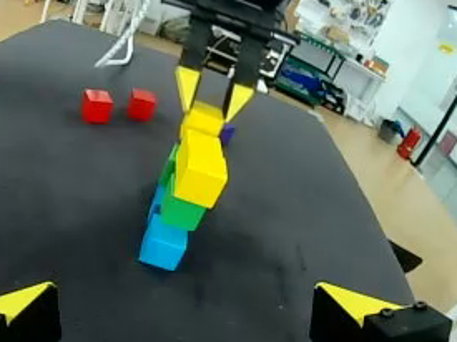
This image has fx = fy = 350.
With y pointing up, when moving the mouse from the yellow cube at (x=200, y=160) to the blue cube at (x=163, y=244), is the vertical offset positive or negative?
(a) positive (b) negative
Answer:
b
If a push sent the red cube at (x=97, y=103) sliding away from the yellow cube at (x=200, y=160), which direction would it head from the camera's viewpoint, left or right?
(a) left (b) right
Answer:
a
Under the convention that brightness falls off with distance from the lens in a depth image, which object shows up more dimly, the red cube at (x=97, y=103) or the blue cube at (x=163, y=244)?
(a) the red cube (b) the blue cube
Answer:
a
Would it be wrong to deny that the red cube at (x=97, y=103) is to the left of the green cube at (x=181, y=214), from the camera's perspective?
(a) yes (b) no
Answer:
a
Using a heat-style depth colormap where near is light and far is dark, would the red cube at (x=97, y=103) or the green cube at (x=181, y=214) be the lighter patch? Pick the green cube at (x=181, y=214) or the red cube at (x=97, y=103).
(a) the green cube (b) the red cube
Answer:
a
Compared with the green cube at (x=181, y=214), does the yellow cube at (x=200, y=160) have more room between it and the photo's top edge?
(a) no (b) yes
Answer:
a
